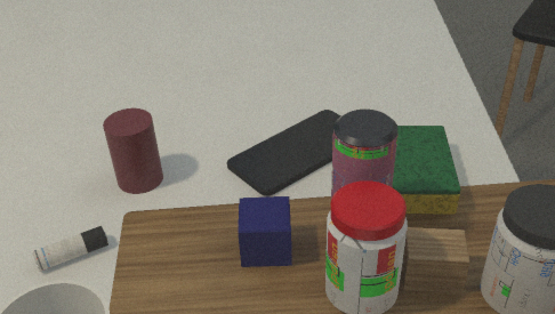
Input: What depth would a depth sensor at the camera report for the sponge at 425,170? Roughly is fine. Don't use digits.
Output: six hundred forty-two millimetres
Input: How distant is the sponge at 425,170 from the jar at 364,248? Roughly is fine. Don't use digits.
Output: one hundred eighty-seven millimetres
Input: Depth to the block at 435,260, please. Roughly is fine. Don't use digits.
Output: five hundred thirty-four millimetres
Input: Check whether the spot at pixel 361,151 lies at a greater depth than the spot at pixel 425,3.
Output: no
